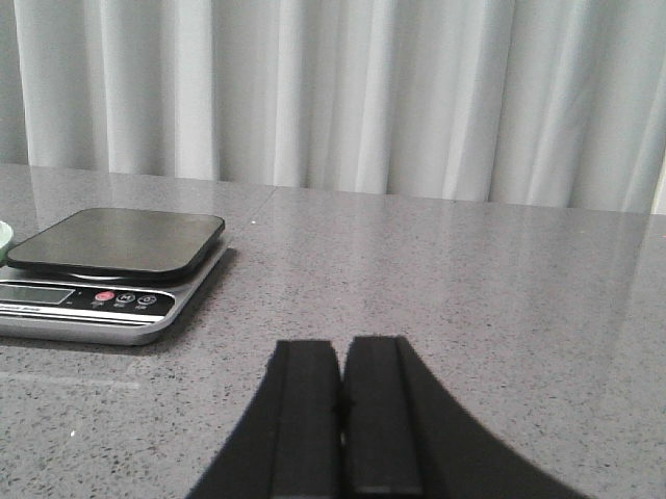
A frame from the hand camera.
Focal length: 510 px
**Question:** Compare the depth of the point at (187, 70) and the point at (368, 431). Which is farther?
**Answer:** The point at (187, 70), by depth.

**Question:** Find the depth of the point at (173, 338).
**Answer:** Around 345 mm.

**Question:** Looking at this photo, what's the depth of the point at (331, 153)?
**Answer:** Roughly 794 mm from the viewpoint.

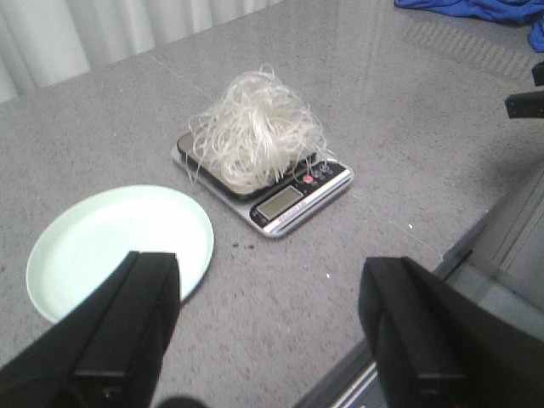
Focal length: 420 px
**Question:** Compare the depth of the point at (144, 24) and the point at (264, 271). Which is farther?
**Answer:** The point at (144, 24), by depth.

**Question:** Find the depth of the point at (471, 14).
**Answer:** Around 877 mm.

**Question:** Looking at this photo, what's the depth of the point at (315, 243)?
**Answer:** Roughly 455 mm from the viewpoint.

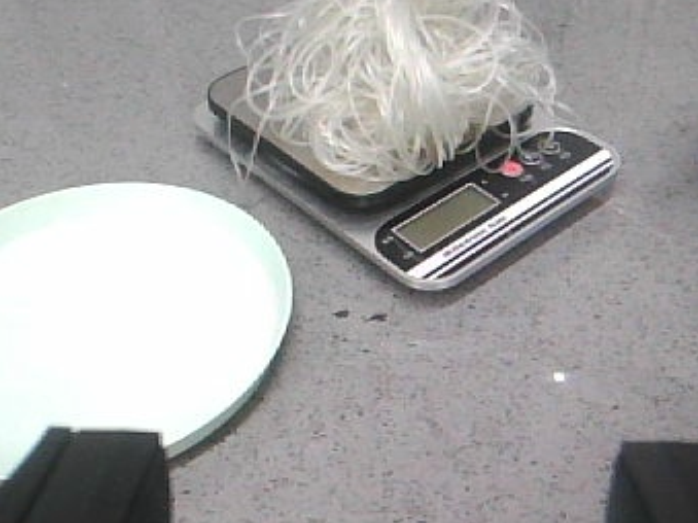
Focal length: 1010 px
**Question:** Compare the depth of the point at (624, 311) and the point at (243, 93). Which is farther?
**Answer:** The point at (243, 93), by depth.

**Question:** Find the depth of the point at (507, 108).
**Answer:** Around 508 mm.

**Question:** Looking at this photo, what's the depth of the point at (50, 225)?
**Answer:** Roughly 517 mm from the viewpoint.

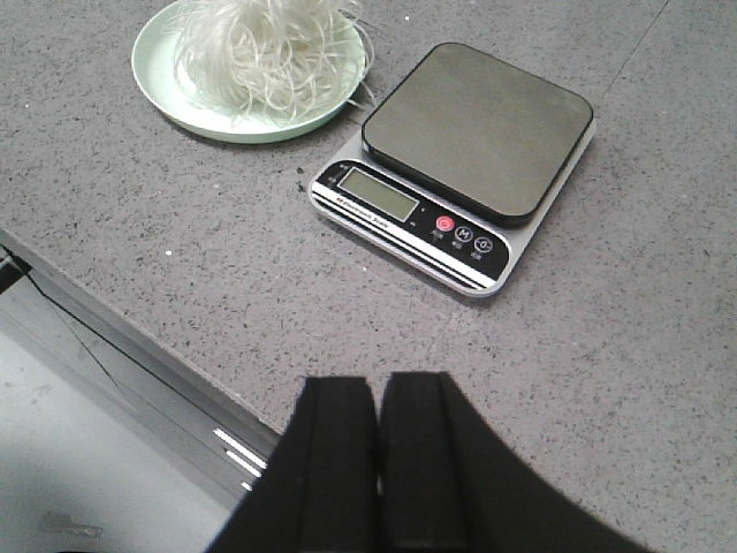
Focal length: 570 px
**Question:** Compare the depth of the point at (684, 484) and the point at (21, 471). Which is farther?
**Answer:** The point at (21, 471), by depth.

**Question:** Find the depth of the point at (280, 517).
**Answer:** Around 73 mm.

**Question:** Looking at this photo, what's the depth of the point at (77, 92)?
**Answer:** Roughly 448 mm from the viewpoint.

